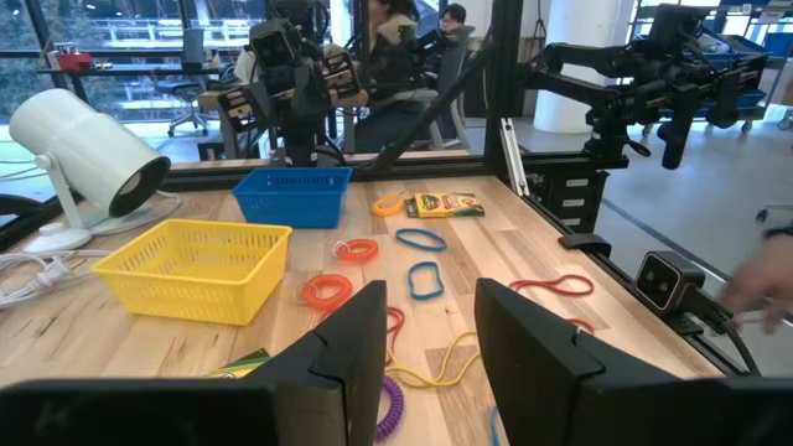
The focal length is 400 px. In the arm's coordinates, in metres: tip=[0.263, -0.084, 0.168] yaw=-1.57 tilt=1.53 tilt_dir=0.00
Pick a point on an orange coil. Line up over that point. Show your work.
Orange coil: pixel (337, 280)
Going straight down, the gripper lands: below the image
Error right in the image ≈ -0.078 m
Error up in the image ≈ 0.285 m
Image right, in the arm's axes = (cos(yaw), sin(yaw)) = (cos(-1.57), sin(-1.57)) = (0.001, -1.000)
Image up, in the arm's axes = (-sin(yaw), cos(yaw)) = (1.000, 0.001)
Move = error right × image right + error up × image up = -0.078 × (0.001, -1.000) + 0.285 × (1.000, 0.001) = (0.285, 0.078) m
New position = tip + move = (0.263, -0.084) + (0.285, 0.078) = (0.548, -0.006) m
Distance to move = √(0.285² + 0.078²) = 0.295 m
Lined up before moving (within 0.02 m)? 0.295 ≥ 0.02, so no
